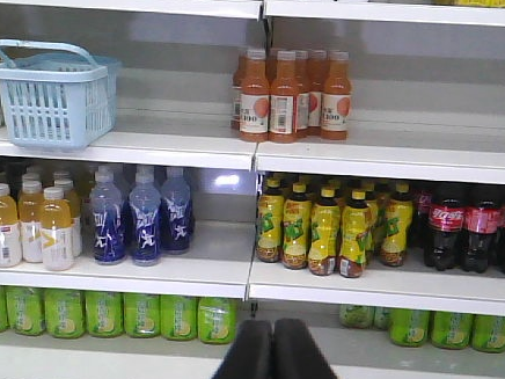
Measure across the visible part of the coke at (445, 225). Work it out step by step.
Physical size ≈ 7.6 cm
Opposite edges: (428, 223), (461, 228)
Size in the image = √((461 − 428)² + (228 − 223)²) = 33 px
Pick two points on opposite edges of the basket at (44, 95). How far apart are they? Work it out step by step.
Physical size ≈ 24.3 cm
Opposite edges: (1, 92), (115, 101)
Size in the image = √((115 − 1)² + (101 − 92)²) = 114 px
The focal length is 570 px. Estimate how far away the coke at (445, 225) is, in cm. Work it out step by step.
Depth = focal length × physical size ÷ size in the image = 570 × 7.6 ÷ 33 = 131.3 cm
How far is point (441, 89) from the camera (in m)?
1.450
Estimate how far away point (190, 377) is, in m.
1.376
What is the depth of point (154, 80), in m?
1.479
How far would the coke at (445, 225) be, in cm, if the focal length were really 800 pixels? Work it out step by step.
Depth = focal length × physical size ÷ size in the image = 800 × 7.6 ÷ 33 = 184.2 cm
